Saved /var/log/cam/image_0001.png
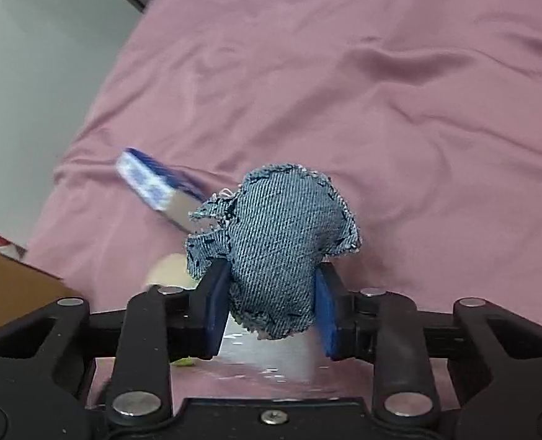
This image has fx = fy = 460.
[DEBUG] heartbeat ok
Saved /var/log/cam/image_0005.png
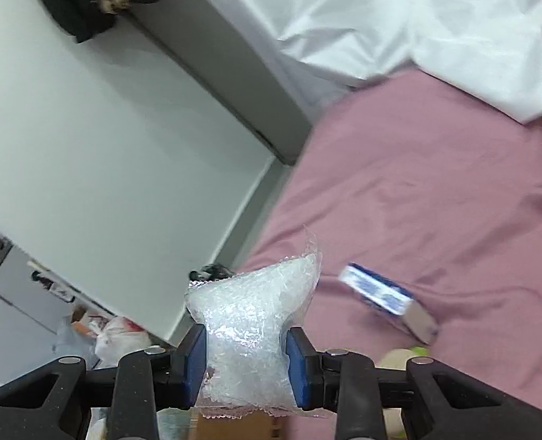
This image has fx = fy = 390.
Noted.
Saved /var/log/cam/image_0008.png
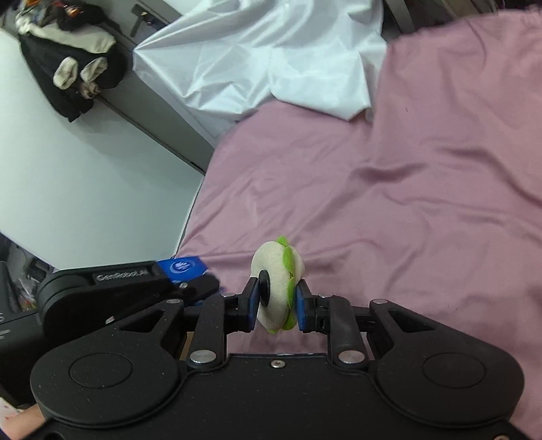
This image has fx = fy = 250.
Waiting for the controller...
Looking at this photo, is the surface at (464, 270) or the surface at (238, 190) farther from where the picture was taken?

The surface at (238, 190)

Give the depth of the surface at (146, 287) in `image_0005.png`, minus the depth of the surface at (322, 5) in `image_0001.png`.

40.8 inches

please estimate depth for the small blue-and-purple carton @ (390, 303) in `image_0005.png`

About 9.7 inches

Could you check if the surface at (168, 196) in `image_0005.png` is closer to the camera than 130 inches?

Yes

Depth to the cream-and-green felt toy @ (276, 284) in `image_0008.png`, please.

About 5.1 inches

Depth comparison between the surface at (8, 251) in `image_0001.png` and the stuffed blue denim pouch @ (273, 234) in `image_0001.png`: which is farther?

The surface at (8, 251) in `image_0001.png`

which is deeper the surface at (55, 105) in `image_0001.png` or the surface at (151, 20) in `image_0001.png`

The surface at (55, 105) in `image_0001.png`

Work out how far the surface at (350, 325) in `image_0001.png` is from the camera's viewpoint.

About 3.9 inches

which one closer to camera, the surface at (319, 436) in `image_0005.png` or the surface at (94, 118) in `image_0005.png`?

The surface at (319, 436) in `image_0005.png`

